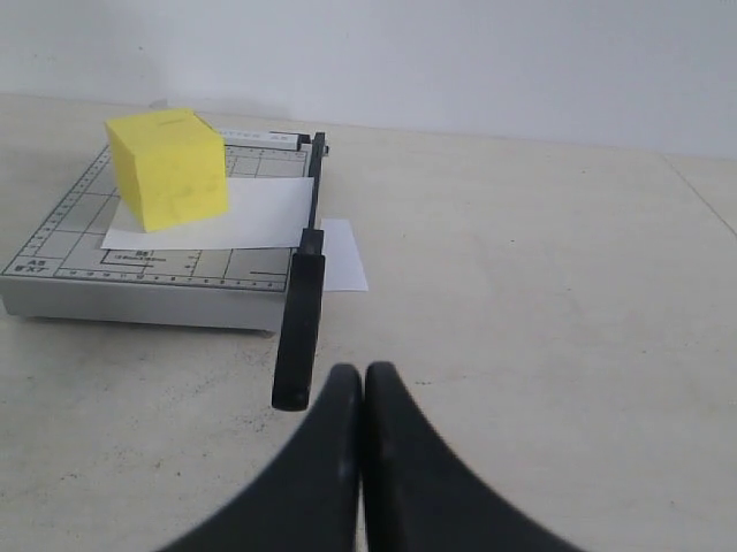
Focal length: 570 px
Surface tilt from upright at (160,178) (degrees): 2°
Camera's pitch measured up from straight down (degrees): 52°
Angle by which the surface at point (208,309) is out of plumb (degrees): 0°
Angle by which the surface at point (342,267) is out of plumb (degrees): 89°
